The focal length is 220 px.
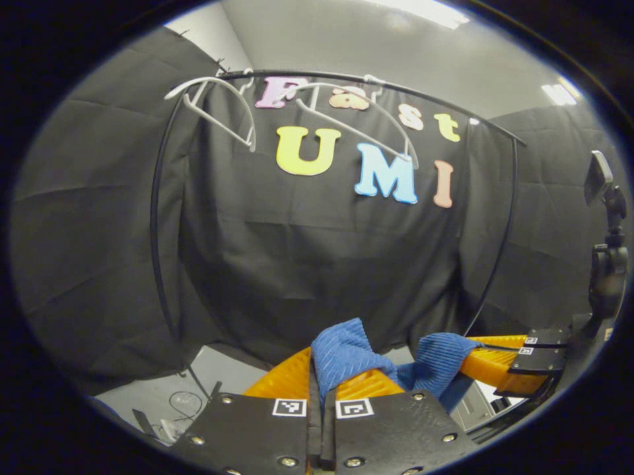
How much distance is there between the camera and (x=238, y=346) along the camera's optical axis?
3.740ft

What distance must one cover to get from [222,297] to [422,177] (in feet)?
4.160

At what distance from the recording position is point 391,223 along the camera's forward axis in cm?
97.3

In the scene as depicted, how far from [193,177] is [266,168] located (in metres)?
0.399

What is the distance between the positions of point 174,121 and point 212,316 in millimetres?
1144

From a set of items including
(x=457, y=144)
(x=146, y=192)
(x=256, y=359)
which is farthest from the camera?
(x=256, y=359)

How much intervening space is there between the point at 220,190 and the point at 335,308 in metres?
0.876

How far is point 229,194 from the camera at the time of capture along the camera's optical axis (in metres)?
0.897

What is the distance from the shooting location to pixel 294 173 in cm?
93.6

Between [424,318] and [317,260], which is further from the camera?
[424,318]

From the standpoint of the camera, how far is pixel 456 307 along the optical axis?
1125 mm

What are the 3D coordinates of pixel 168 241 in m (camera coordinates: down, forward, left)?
(0.019, 0.858, 0.736)

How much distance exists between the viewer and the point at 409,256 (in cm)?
104.4

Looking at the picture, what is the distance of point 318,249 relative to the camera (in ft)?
3.114

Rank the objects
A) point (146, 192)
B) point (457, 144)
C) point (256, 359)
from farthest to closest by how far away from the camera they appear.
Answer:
point (256, 359) > point (457, 144) > point (146, 192)

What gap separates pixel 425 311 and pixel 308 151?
132.6 centimetres

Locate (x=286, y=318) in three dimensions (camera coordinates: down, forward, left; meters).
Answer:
(0.491, 1.047, 0.165)

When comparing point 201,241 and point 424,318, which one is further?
point 424,318

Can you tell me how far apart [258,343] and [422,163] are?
1.490 m

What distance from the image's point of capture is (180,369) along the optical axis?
951mm

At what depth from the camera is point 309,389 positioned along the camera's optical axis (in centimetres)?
7.9

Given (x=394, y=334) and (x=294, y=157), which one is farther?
(x=394, y=334)

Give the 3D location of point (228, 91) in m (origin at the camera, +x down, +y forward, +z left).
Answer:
(-1.042, 0.928, 0.556)
